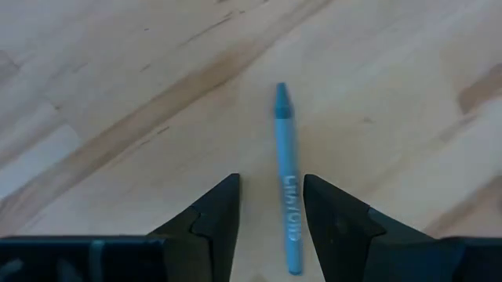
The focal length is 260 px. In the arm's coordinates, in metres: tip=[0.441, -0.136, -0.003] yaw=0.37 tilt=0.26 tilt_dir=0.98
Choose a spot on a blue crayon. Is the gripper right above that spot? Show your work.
Blue crayon: at (285, 121)
Spot straight below the gripper: (272, 182)
Error right in the image ≈ 0.004 m
Error up in the image ≈ 0.027 m
Image right, in the arm's axes = (cos(yaw), sin(yaw)) = (cos(0.37), sin(0.37)) = (0.932, 0.362)
Image up, in the arm's axes = (-sin(yaw), cos(yaw)) = (-0.362, 0.932)
Move = error right × image right + error up × image up = 0.004 × (0.932, 0.362) + 0.027 × (-0.362, 0.932) = (-0.006, 0.027) m
Goal = tip + move = (0.441, -0.136) + (-0.006, 0.027) = (0.435, -0.109) m
Distance to move = √((-0.006)² + 0.027²) = 0.028 m
Lined up (within 0.02 m)? 0.028 ≥ 0.02, so no
